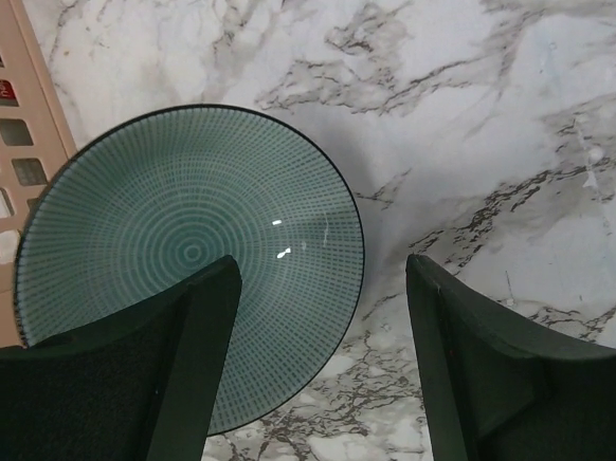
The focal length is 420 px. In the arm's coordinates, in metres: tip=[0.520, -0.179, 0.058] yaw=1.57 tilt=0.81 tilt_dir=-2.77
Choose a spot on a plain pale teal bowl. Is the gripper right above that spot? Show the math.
Plain pale teal bowl: at (186, 186)
Where the gripper would land: (344, 250)
Error right in the image ≈ -0.054 m
Error up in the image ≈ 0.027 m
Image right, in the arm's axes = (cos(yaw), sin(yaw)) = (cos(1.57), sin(1.57)) = (0.001, 1.000)
Image up, in the arm's axes = (-sin(yaw), cos(yaw)) = (-1.000, 0.001)
Move = error right × image right + error up × image up = -0.054 × (0.001, 1.000) + 0.027 × (-1.000, 0.001) = (-0.027, -0.054) m
Goal = tip + move = (0.520, -0.179) + (-0.027, -0.054) = (0.493, -0.233) m
Length of the move = √((-0.027)² + (-0.054)²) = 0.060 m
Lined up (within 0.02 m)? 0.060 ≥ 0.02, so no
